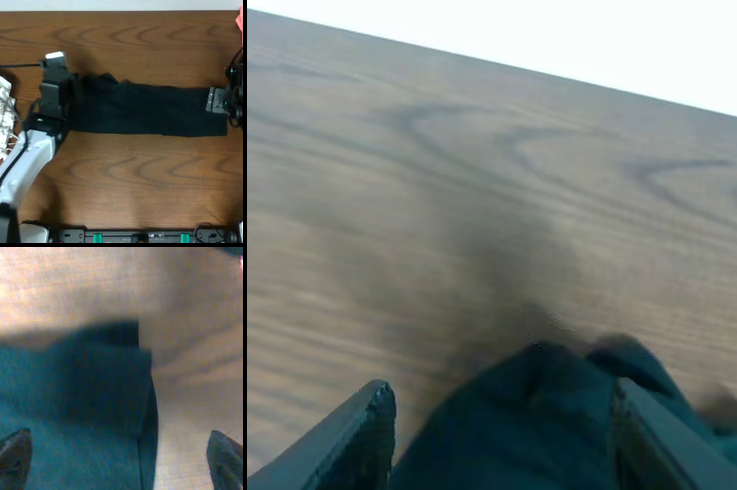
the black T-shirt at pixel (558, 416) distance from viewpoint = 24 centimeters.
Aim at the black T-shirt at pixel (558, 416) image vertical direction = Down.
left or right the black T-shirt at pixel (558, 416) = Right.
